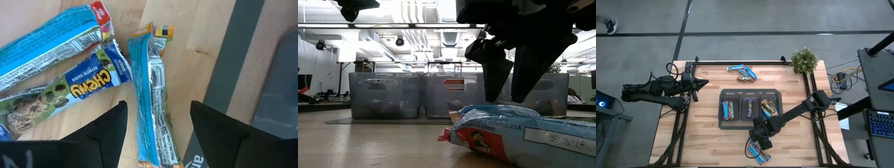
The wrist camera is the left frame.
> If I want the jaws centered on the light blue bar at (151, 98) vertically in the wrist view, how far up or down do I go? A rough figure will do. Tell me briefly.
Approximately 4 mm up.
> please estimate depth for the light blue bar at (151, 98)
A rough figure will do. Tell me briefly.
Around 116 mm.
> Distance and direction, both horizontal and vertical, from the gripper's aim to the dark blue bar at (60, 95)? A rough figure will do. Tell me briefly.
Jog 81 mm to the left and 3 mm up.
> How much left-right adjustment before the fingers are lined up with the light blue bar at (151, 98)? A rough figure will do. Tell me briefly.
Estimate: 8 mm to the left.
